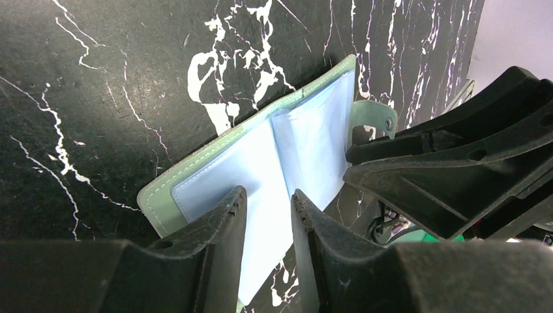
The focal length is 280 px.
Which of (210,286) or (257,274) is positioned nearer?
(210,286)

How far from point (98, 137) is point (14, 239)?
1.55 inches

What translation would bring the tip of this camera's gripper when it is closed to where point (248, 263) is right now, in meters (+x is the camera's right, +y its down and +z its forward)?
(-0.012, 0.045, 0.019)

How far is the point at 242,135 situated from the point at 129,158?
2.14 inches

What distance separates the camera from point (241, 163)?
14.4 centimetres

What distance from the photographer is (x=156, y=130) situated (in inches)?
4.34

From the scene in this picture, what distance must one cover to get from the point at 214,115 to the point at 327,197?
118 mm

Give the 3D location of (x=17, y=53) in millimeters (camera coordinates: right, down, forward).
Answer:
(-68, -29, 75)

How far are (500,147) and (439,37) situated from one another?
0.25m

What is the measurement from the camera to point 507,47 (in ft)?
1.58

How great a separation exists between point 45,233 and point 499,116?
0.794 feet

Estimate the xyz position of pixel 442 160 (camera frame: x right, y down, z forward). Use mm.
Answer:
(101, 1, 165)

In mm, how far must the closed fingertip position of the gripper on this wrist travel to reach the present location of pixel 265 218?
28

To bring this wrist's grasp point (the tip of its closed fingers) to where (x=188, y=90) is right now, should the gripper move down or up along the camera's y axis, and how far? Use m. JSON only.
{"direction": "up", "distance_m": 0.046}

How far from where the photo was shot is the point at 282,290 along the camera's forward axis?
0.23 m

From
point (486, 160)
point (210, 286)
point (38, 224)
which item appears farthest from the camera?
point (486, 160)

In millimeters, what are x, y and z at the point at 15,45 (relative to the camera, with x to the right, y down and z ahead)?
(-68, -30, 75)

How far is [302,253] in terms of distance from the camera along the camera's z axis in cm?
9.0

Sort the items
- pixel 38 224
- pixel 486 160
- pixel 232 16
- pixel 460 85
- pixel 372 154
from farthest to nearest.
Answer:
pixel 460 85
pixel 372 154
pixel 486 160
pixel 232 16
pixel 38 224

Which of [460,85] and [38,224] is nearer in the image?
[38,224]

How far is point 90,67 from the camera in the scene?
8.8 centimetres

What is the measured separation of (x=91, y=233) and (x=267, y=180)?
8.9 centimetres

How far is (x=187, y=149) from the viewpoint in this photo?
0.12 m

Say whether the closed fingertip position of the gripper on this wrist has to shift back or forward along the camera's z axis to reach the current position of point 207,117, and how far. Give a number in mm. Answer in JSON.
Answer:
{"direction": "back", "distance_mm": 23}

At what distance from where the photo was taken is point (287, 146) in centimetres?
16.0

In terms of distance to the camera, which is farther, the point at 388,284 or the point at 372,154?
the point at 372,154

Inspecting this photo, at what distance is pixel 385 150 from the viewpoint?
0.21 m
